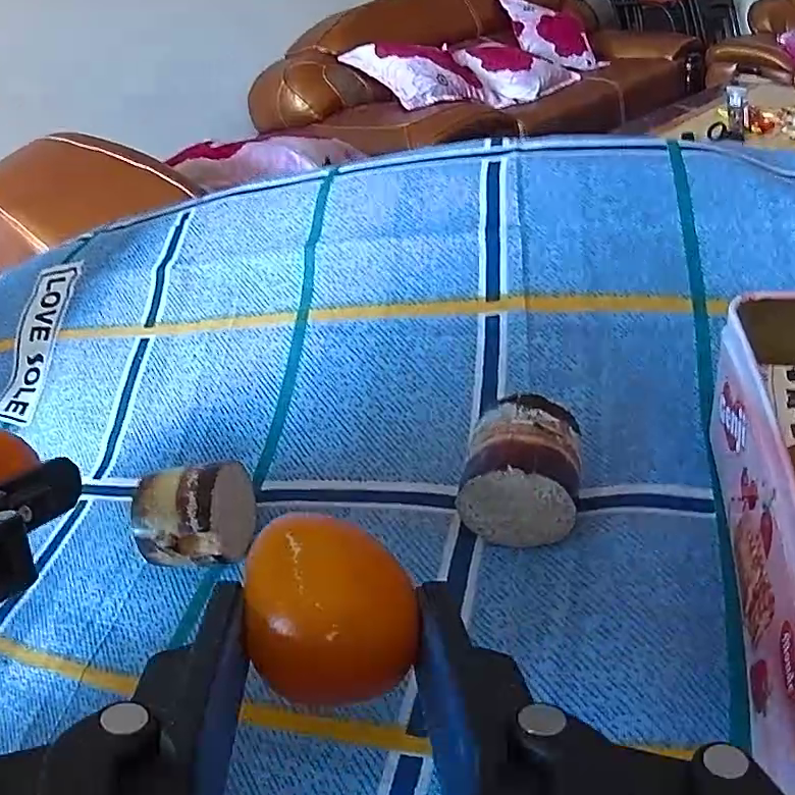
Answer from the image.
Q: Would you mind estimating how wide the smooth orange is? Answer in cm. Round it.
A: Probably around 3cm.
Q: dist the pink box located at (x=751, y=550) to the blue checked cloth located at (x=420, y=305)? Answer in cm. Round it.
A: Roughly 15cm in a straight line.
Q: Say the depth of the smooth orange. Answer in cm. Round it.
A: It's roughly 10cm from the lens.
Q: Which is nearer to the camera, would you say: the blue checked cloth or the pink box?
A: The pink box.
